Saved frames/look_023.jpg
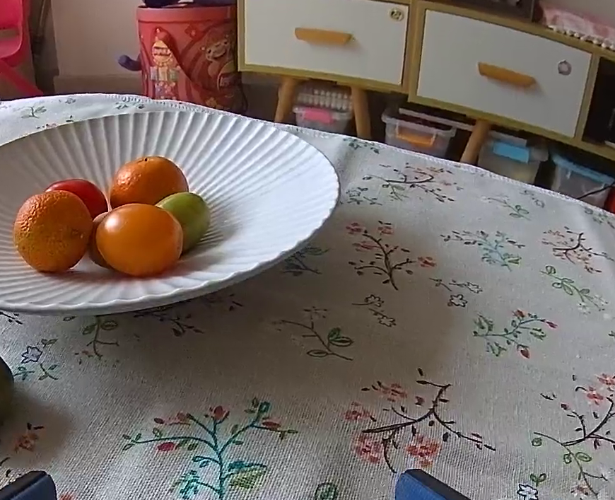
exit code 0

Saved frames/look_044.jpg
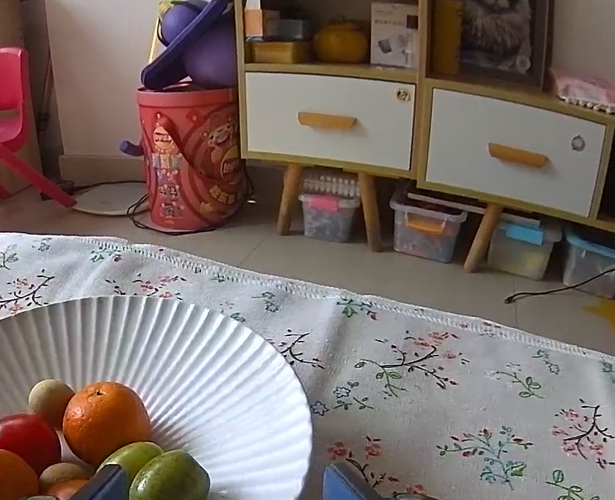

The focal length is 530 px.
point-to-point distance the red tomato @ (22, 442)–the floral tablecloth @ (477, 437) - 9.1 inches
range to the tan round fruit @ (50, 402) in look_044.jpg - 8.6 inches
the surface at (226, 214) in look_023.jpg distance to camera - 10.5 inches
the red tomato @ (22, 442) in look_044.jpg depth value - 7.5 inches
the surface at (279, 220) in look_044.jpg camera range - 49.7 inches
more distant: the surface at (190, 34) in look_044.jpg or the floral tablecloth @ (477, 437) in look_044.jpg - the surface at (190, 34) in look_044.jpg
